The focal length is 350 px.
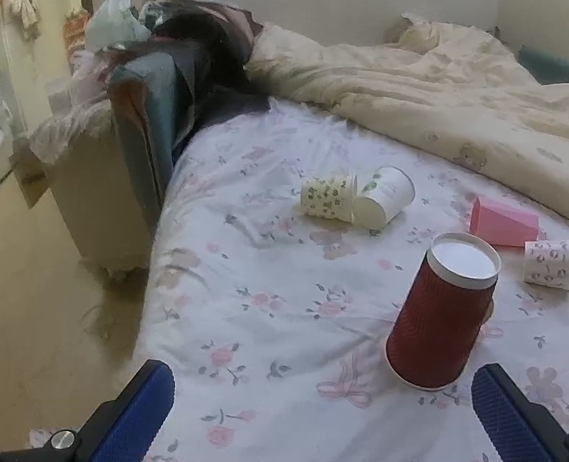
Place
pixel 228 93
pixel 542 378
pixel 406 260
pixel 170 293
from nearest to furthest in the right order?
pixel 542 378, pixel 170 293, pixel 406 260, pixel 228 93

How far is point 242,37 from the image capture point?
3.802 ft

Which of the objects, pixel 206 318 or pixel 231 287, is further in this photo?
pixel 231 287

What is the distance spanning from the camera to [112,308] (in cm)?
99.0

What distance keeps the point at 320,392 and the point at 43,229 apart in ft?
5.381

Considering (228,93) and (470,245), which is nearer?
(470,245)

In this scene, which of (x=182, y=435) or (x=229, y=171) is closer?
(x=182, y=435)

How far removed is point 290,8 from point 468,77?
88.4 cm

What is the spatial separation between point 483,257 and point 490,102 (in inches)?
30.51

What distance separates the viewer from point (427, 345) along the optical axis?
0.258 metres

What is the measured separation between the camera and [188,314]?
341 mm

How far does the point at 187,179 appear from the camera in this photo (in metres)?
0.568

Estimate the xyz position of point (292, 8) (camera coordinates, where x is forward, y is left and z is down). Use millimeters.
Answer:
(1415, -8, -1048)

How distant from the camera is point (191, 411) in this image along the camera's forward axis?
0.255 metres

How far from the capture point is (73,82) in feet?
2.497

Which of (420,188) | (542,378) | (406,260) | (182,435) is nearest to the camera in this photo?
(182,435)

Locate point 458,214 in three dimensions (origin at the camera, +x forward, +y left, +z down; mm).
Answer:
(505, -272, -31)

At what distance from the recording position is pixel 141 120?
524 mm

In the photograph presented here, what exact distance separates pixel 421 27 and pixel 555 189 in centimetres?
106.2

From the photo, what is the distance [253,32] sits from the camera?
1.207 m

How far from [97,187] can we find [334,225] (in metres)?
0.635

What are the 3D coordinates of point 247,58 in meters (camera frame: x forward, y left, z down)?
(1.126, 0.142, -0.604)

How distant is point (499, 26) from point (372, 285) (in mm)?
1866
